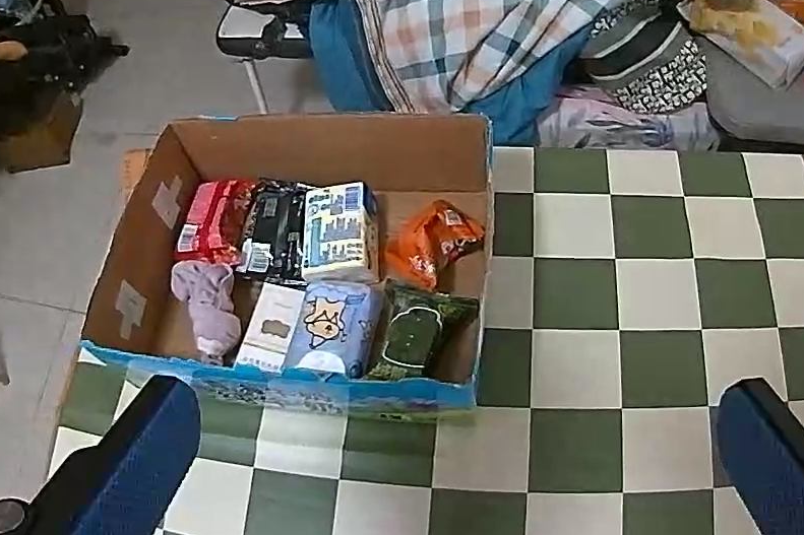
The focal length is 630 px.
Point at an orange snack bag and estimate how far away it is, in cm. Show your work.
Pixel: (440, 235)
Endpoints: (400, 275), (463, 214)
Size in the image = sqrt((463 - 400)**2 + (275 - 214)**2) = 88 px
Physical size ~ 7.9 cm
Depth = focal length * physical size / size in the image = 630 * 7.9 / 88 = 56.6 cm
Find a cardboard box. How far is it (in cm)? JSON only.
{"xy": [45, 139], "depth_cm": 161.2}
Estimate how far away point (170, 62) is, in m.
1.897
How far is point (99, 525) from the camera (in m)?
0.072
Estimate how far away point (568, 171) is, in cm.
64.3
